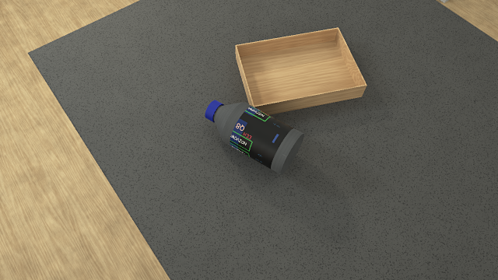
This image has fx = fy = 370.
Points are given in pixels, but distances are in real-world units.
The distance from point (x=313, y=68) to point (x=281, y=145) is 20.1 centimeters.
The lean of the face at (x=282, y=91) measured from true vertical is 90°.
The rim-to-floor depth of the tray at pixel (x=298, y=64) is 2.8 centimeters.
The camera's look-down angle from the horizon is 60°.
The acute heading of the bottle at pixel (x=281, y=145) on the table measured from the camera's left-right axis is 33°.
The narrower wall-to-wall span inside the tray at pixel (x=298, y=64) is 12.3 centimeters.
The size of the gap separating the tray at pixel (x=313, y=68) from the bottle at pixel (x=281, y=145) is 0.6 centimeters.
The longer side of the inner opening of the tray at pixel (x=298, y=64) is 17.5 centimeters.
